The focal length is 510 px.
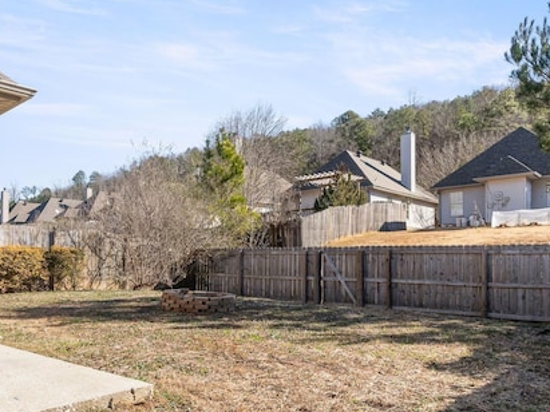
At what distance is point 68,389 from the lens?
10.5 ft

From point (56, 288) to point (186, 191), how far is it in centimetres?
452

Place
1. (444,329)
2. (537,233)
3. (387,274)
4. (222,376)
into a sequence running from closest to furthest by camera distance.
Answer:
1. (222,376)
2. (444,329)
3. (387,274)
4. (537,233)

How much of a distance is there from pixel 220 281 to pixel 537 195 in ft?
54.4

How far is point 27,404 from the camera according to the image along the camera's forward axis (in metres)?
2.84

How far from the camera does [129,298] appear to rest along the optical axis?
10.8 metres

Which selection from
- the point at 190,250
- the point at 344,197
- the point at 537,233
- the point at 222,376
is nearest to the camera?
the point at 222,376

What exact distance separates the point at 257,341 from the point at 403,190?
76.1 feet

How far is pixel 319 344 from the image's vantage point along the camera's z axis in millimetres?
6255

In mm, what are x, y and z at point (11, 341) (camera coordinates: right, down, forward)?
(-2945, 1519, 5319)

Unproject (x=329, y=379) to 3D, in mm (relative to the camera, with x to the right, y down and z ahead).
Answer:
(481, 1550, 4540)

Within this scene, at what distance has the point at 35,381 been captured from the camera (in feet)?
11.0

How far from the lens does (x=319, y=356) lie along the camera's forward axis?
551 cm

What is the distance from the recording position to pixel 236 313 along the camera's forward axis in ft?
29.3

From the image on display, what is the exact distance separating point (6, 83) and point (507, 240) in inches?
591

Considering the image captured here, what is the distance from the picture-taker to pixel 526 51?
28.3 ft

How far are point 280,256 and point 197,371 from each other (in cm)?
773

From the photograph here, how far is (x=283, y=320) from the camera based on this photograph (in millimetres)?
8318

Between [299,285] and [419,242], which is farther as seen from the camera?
[419,242]

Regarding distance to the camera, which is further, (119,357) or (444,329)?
(444,329)

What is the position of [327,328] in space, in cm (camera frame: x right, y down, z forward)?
(76, 183, 759)

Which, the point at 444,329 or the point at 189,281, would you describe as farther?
the point at 189,281

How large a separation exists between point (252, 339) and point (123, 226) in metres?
8.54
